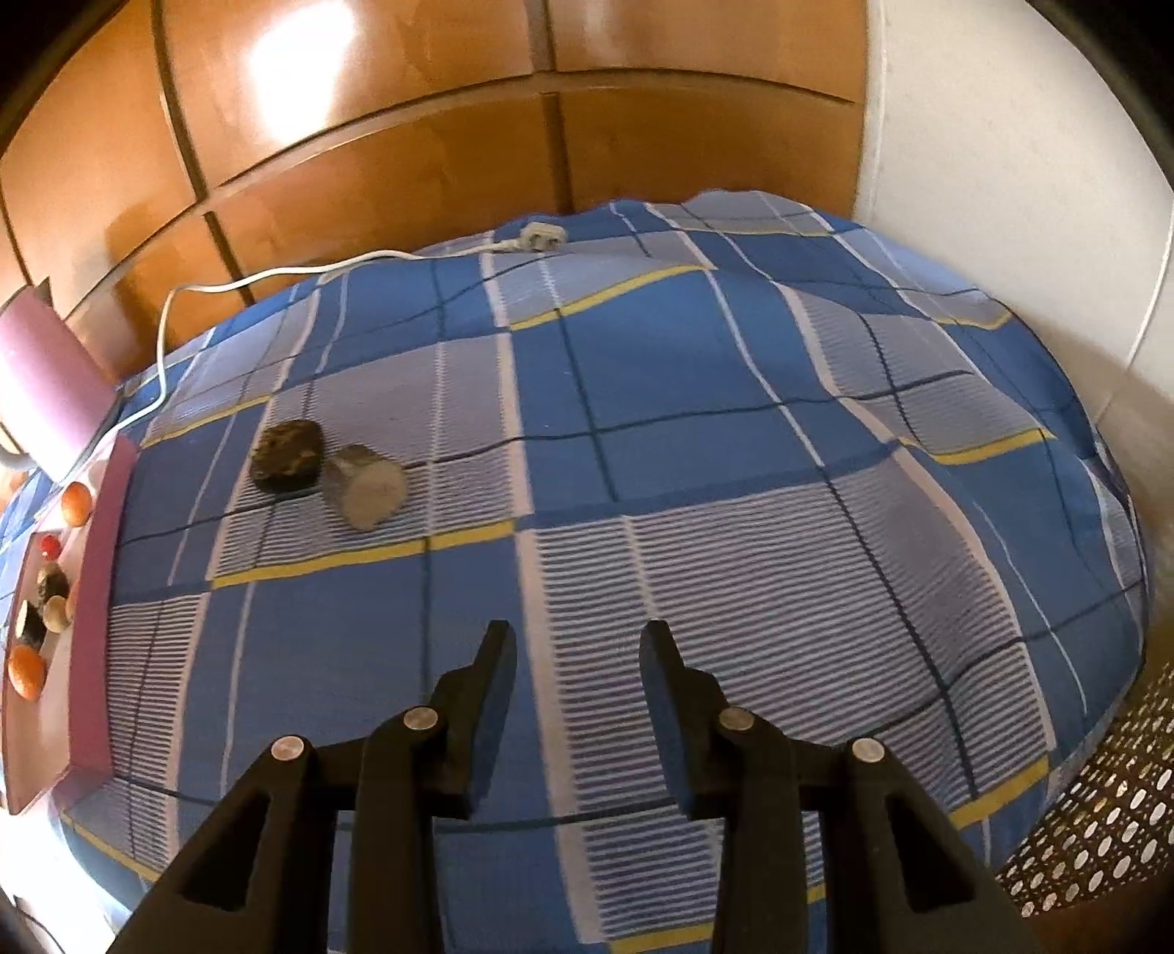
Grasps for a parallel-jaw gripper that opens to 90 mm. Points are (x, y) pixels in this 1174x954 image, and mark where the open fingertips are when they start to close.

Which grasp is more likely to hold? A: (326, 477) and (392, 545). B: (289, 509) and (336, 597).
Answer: A

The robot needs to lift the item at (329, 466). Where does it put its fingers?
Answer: [[350, 564], [384, 443]]

